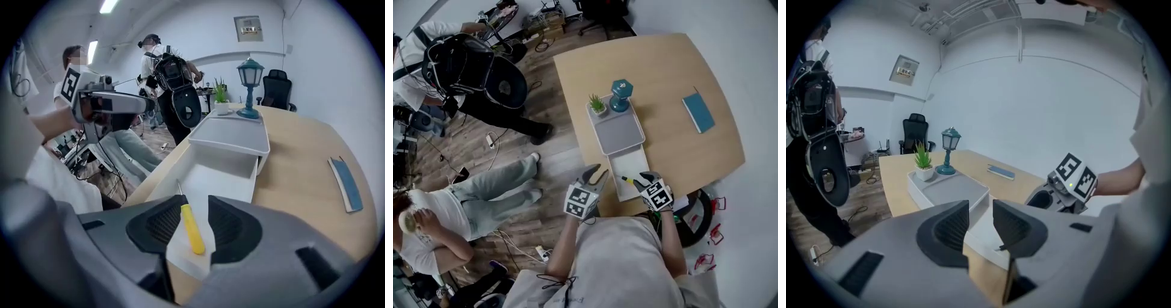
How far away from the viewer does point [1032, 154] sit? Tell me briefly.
Roughly 87.2 cm.
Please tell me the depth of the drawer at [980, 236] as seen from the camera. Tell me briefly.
Approximately 20.4 cm.
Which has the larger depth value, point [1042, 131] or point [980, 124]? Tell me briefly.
That's point [980, 124].
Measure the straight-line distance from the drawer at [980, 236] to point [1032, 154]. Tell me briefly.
About 90.2 cm apart.
